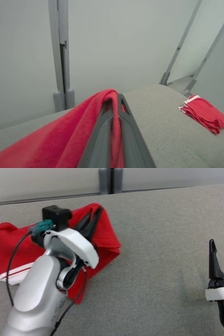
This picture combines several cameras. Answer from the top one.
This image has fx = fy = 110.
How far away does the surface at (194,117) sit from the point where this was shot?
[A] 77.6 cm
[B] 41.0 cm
B
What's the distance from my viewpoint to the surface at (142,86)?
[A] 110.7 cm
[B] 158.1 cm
A
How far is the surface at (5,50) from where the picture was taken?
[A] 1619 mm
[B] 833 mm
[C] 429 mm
C
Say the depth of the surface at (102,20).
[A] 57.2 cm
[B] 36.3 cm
A
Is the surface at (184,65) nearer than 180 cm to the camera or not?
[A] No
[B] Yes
B
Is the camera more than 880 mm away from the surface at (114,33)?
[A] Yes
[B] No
B
